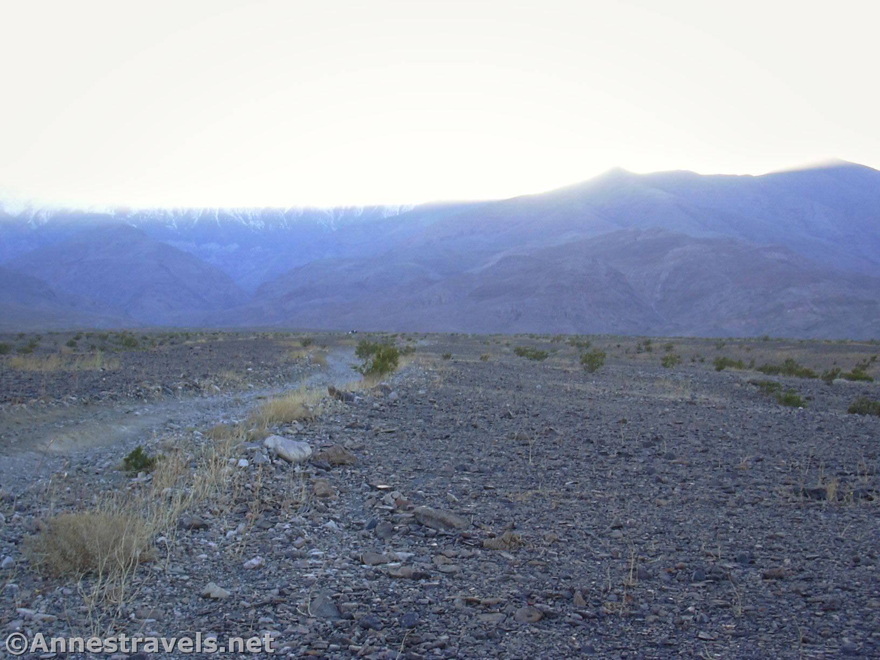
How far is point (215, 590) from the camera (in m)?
4.992
